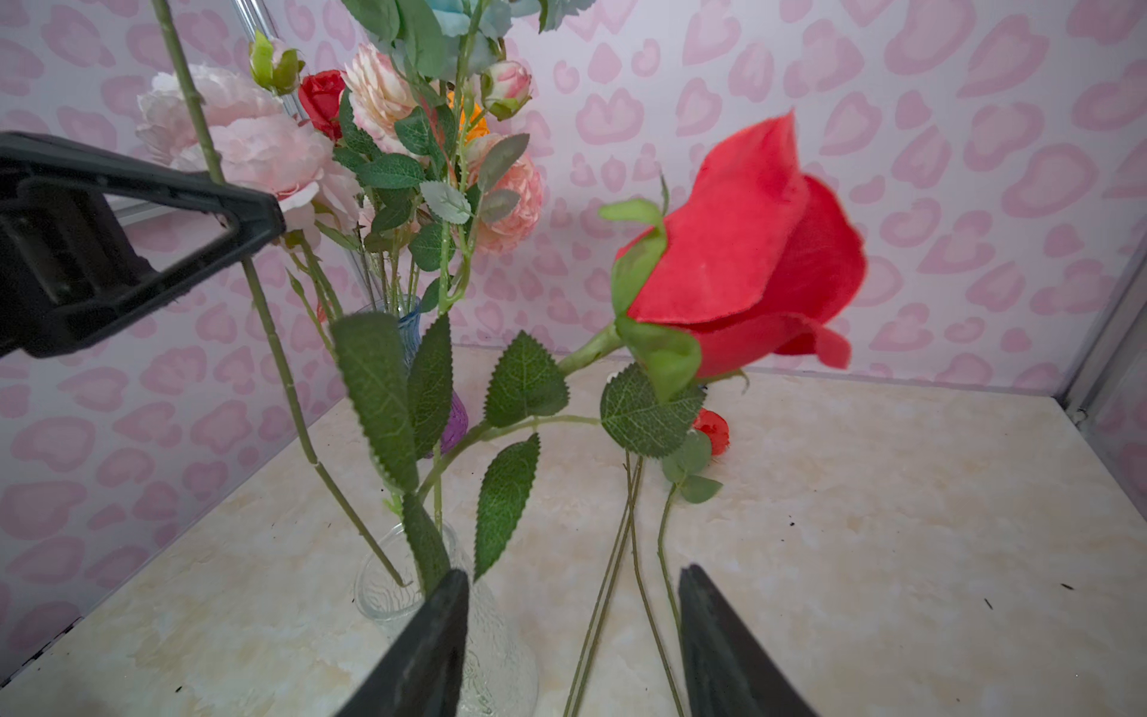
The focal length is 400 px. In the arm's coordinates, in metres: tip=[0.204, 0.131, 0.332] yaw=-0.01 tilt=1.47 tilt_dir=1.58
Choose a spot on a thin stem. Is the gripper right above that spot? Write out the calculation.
Thin stem: pixel (663, 665)
Spot straight below the gripper: below the picture
Offset right in the picture ≈ 0.026 m
Offset up in the picture ≈ 0.110 m
Picture right, in the arm's axes = (cos(yaw), sin(yaw)) = (cos(-0.01), sin(-0.01)) = (1.000, -0.010)
Picture up, in the arm's axes = (-sin(yaw), cos(yaw)) = (0.010, 1.000)
Move = offset right * picture right + offset up * picture up = 0.026 * (1.000, -0.010) + 0.110 * (0.010, 1.000) = (0.027, 0.110) m
Goal = tip + move = (0.204, 0.131) + (0.027, 0.110) = (0.231, 0.241) m
Distance to move = sqrt(0.027^2 + 0.110^2) = 0.113 m
Lined up (within 0.02 m)? 0.113 >= 0.02, so no
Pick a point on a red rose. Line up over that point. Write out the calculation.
Red rose: pixel (320, 88)
Spot straight below the gripper: below the picture
Offset right in the picture ≈ -0.182 m
Offset up in the picture ≈ 0.347 m
Picture right, in the arm's axes = (cos(yaw), sin(yaw)) = (cos(-0.01), sin(-0.01)) = (1.000, -0.010)
Picture up, in the arm's axes = (-sin(yaw), cos(yaw)) = (0.010, 1.000)
Move = offset right * picture right + offset up * picture up = -0.182 * (1.000, -0.010) + 0.347 * (0.010, 1.000) = (-0.179, 0.349) m
Goal = tip + move = (0.204, 0.131) + (-0.179, 0.349) = (0.025, 0.480) m
Distance to move = sqrt((-0.179)^2 + 0.349^2) = 0.392 m
Lined up already (within 0.02 m)? 0.392 >= 0.02, so no
